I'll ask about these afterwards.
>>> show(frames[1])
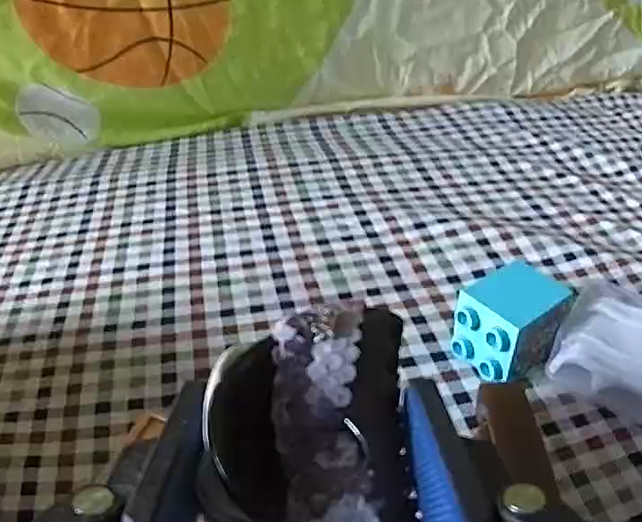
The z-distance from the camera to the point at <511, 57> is 0.45 m.
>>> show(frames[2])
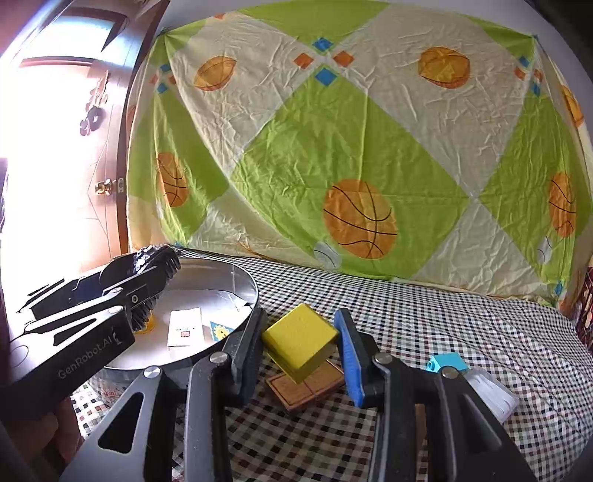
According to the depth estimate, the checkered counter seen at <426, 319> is 0.33 m from the camera.
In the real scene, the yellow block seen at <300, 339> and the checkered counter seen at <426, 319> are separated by 0.32 m, point to point.
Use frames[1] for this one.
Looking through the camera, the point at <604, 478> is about 0.17 m away.
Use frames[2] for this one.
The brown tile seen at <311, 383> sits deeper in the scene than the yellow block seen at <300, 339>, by 0.09 m.
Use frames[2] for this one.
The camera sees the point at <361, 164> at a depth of 0.40 m.
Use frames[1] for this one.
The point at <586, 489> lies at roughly 0.16 m from the camera.
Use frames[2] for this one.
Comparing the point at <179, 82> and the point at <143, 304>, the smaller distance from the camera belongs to the point at <143, 304>.
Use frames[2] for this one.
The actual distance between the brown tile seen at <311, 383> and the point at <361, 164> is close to 0.38 m.
